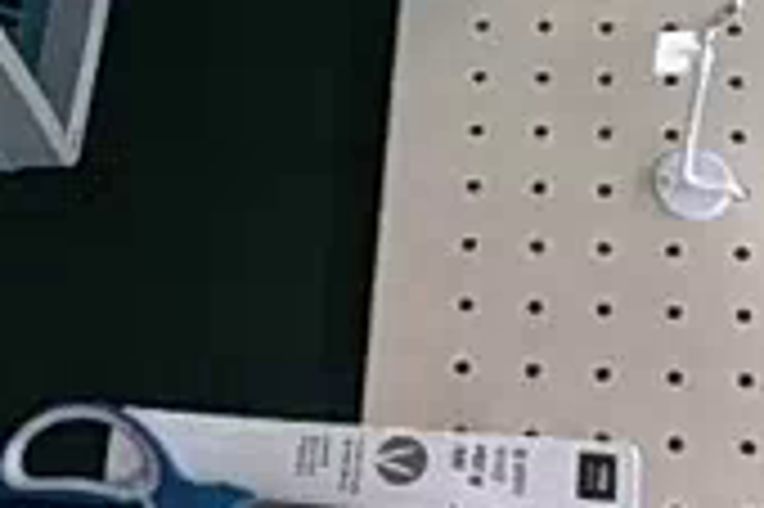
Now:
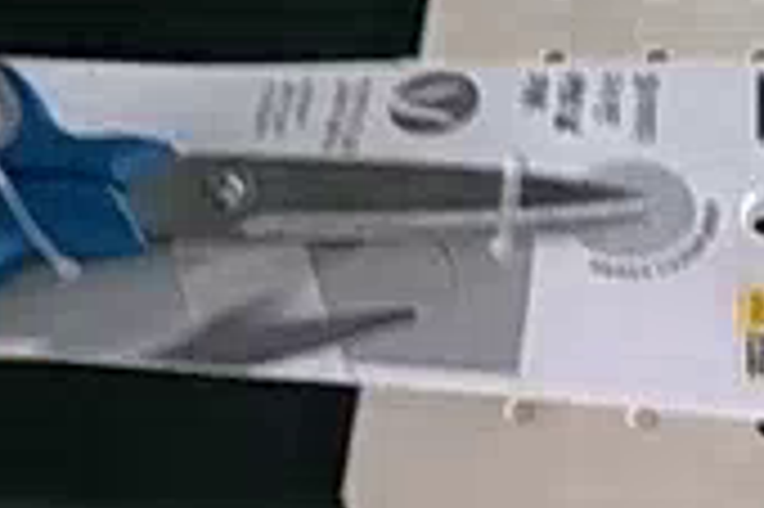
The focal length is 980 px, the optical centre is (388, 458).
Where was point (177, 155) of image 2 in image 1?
[257, 499]
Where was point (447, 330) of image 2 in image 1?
out of view
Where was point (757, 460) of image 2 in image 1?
out of view
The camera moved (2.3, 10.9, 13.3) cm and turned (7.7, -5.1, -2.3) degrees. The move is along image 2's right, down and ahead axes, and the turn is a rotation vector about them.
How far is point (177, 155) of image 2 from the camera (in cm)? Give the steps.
In image 1: (257, 499)
Lens distortion: small
With the camera's turn undone = (257, 499) rotated by (-7.7, 5.1, 2.3) degrees = (340, 628)
Shift in y = 628 - 155 = 473 px
Pixels from centre = 628 - 458 = 170 px
Depth = (focal length * move down - pixels from centre * move ahead) / shift = (980 * 10.9 - 170 * 13.3) / 473 = (10682 - 2261) / 473 = 8421 / 473 = 17.8 cm
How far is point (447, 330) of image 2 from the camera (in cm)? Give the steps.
In image 1: out of view, so can't triangulate
Depth by eye ≈ 15.4 cm
